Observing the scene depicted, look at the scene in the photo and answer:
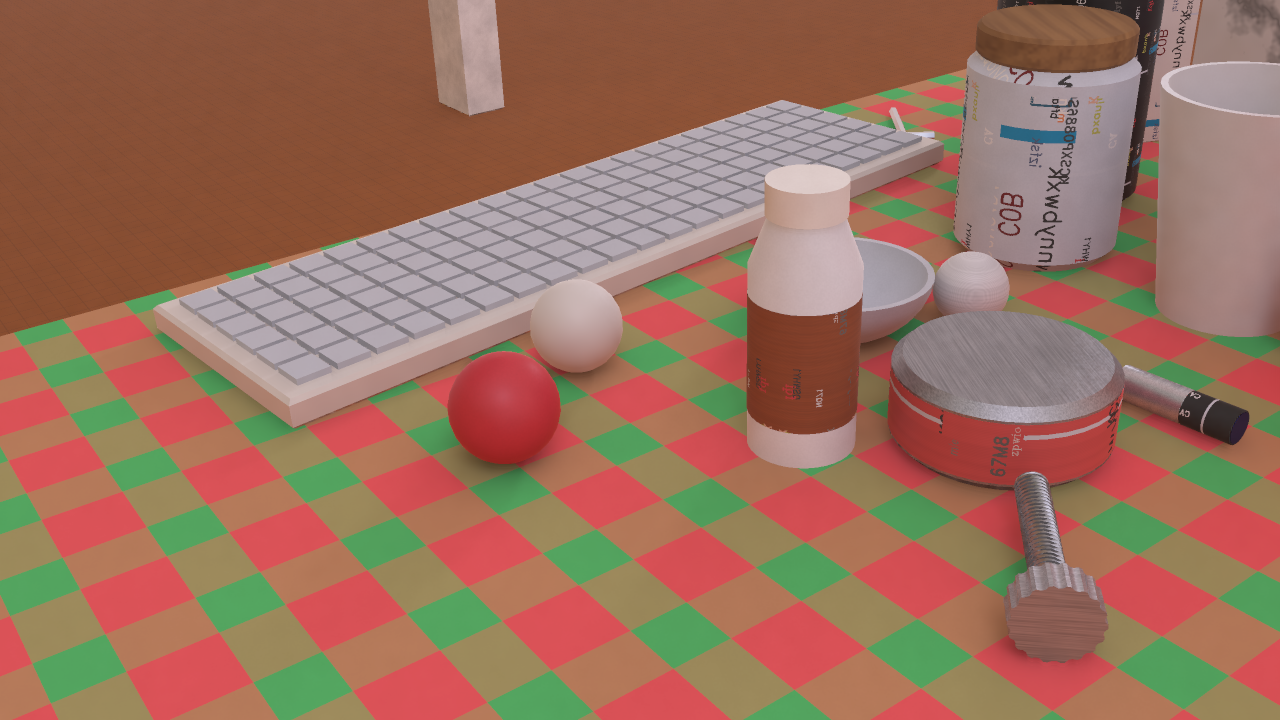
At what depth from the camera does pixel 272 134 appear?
2911 millimetres

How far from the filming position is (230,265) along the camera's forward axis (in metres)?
2.260

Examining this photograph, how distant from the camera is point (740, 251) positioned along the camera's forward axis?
2.196 feet

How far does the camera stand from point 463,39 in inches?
113.87

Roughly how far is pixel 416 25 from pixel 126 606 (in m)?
3.548

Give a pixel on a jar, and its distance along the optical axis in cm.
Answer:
(1046, 135), 59.7 cm

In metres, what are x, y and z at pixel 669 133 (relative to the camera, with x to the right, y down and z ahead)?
(0.064, -0.493, 2.816)

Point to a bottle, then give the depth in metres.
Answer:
(804, 320), 0.458 metres

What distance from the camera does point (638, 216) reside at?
67.2 centimetres

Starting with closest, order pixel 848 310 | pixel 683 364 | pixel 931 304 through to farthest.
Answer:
pixel 848 310 → pixel 683 364 → pixel 931 304

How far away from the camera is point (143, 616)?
42.3cm

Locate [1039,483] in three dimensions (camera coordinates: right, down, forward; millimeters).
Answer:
(135, 42, 437)

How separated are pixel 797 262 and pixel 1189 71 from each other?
24.4cm

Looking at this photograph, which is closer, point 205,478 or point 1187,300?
point 205,478

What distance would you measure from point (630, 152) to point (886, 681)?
44.3cm

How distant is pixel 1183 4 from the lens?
757 mm

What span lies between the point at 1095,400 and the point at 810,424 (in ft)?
0.330

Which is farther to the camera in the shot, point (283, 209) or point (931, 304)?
point (283, 209)

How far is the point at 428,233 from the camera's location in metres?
0.662
